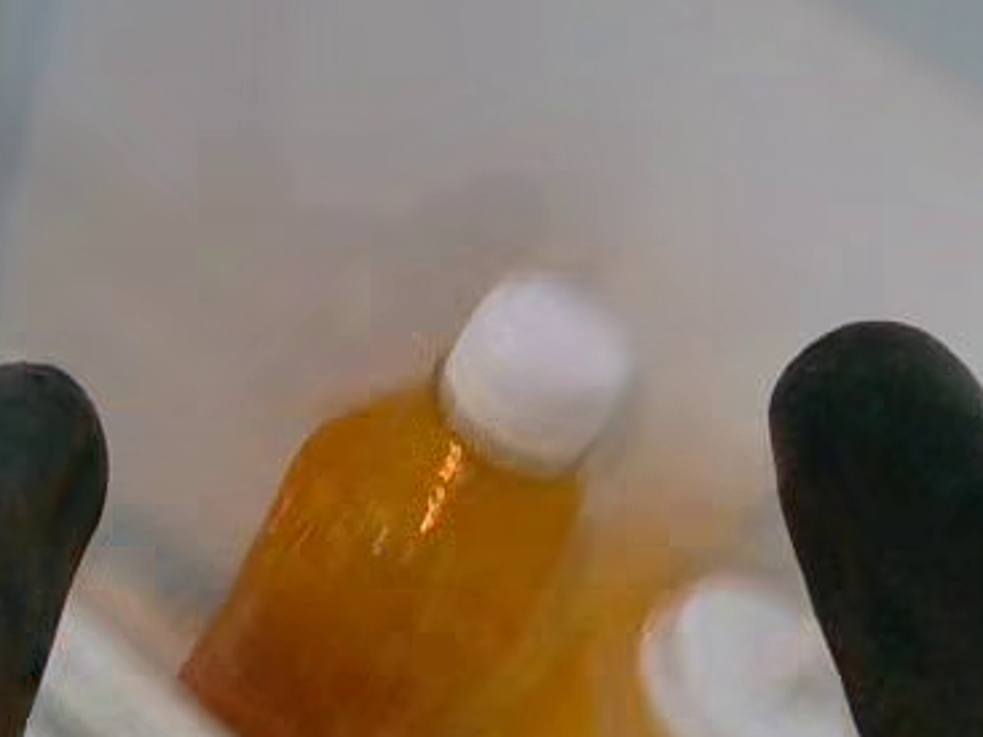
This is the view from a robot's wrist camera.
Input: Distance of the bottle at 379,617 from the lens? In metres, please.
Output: 0.196 metres.
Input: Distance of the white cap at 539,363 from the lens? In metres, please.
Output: 0.170 metres.
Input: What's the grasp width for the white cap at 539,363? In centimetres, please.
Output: Close to 2.7 centimetres.
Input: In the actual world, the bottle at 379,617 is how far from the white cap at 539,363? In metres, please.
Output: That's roughly 0.059 metres.
